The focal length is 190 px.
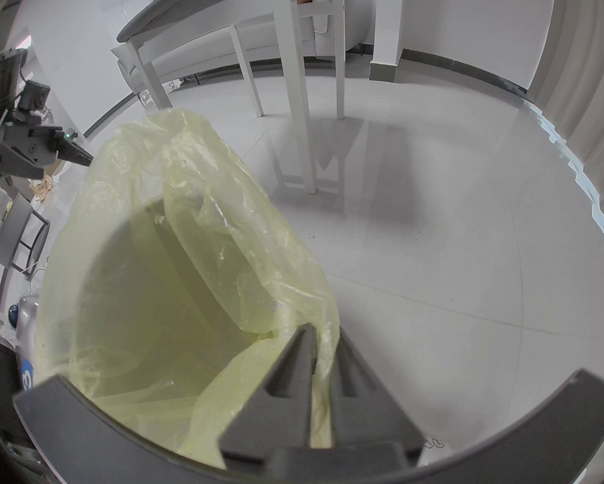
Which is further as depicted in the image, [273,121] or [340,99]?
[273,121]

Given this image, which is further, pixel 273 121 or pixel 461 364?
pixel 273 121

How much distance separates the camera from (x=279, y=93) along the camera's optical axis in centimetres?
78.4

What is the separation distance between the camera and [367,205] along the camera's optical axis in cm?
40.0

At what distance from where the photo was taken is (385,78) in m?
0.71

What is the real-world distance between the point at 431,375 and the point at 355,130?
66.0 centimetres

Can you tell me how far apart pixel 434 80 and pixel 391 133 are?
825mm

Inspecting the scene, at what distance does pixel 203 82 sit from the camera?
4.046 ft

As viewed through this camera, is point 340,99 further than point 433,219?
Yes

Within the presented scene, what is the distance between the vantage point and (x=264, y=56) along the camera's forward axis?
832mm

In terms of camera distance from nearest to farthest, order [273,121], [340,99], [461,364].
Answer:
[461,364] < [340,99] < [273,121]

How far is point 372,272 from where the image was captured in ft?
1.09

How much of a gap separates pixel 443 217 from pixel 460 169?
20.6 centimetres

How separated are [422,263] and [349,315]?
170mm

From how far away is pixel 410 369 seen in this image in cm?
24.6

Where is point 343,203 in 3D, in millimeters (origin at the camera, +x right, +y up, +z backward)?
(93, 87, -413)

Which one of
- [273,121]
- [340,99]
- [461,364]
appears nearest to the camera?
[461,364]

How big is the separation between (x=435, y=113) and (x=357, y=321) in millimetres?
823

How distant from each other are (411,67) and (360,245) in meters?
1.45

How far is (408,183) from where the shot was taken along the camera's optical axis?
410 mm

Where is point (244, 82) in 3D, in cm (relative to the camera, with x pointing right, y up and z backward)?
(-40.2, 103.6, -98.4)

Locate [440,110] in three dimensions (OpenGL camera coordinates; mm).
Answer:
(572, 541, -561)

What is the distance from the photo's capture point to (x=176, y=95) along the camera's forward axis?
4.060 feet
